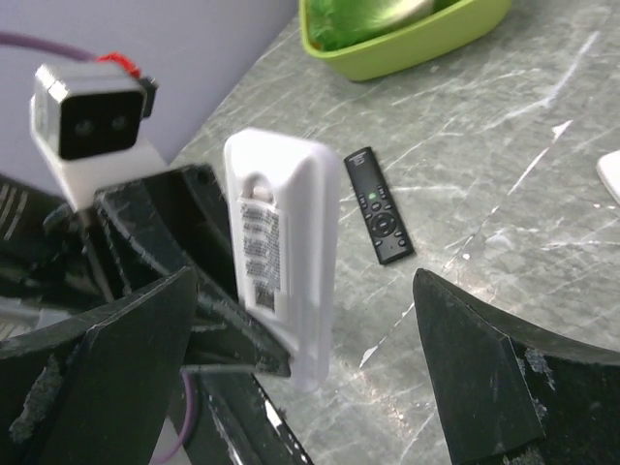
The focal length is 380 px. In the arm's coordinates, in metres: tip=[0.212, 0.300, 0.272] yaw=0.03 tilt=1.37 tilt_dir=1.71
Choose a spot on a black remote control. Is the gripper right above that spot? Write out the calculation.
Black remote control: at (382, 217)
Where the gripper would land: (305, 278)
Error right in the picture ≈ -0.045 m, ignoring height (the point only appears right of the landing spot because of the viewpoint)
Error up in the picture ≈ 0.154 m
Picture right, in the arm's axes = (cos(yaw), sin(yaw)) = (cos(0.03), sin(0.03)) = (1.000, 0.030)
Picture up, in the arm's axes = (-sin(yaw), cos(yaw)) = (-0.030, 1.000)
Move = error right × picture right + error up × picture up = -0.045 × (1.000, 0.030) + 0.154 × (-0.030, 1.000) = (-0.050, 0.153) m
New position = tip + move = (0.212, 0.300) + (-0.050, 0.153) = (0.162, 0.453) m
Length of the move = √((-0.050)² + 0.153²) = 0.161 m
Lined up (within 0.02 m)? 0.161 ≥ 0.02, so no
